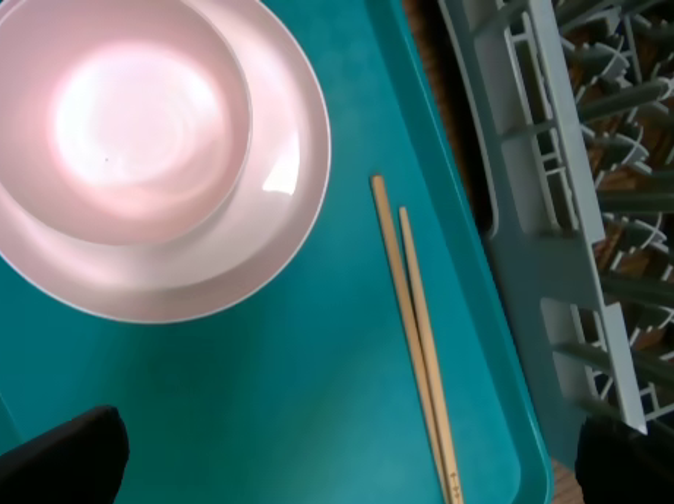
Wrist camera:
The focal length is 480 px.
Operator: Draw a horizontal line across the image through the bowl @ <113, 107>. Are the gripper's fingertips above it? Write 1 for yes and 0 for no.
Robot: 0
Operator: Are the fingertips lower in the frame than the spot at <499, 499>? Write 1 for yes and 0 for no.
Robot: 0
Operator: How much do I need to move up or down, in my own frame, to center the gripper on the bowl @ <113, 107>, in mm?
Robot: 37 mm up
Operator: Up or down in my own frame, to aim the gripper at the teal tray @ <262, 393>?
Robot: down
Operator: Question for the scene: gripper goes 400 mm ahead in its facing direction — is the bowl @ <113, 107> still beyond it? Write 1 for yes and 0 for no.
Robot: 0
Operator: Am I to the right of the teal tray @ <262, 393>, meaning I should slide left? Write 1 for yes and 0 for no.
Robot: 1
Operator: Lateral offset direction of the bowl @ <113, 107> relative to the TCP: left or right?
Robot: left
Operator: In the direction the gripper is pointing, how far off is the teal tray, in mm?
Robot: 152 mm
